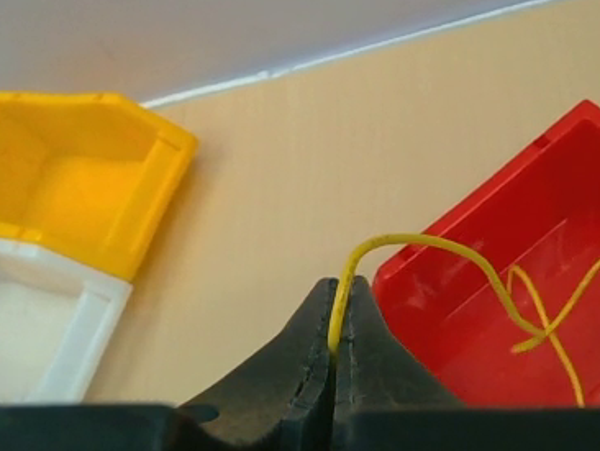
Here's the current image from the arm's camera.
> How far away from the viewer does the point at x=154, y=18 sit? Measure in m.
It's roughly 0.503 m from the lens.
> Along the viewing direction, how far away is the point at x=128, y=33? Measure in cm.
The point at x=128, y=33 sits about 51.8 cm away.
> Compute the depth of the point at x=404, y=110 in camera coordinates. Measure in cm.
That's 46.6 cm.
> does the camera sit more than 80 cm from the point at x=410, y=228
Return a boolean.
False
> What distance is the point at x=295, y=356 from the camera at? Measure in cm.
Its depth is about 9.7 cm.
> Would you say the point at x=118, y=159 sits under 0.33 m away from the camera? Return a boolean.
False
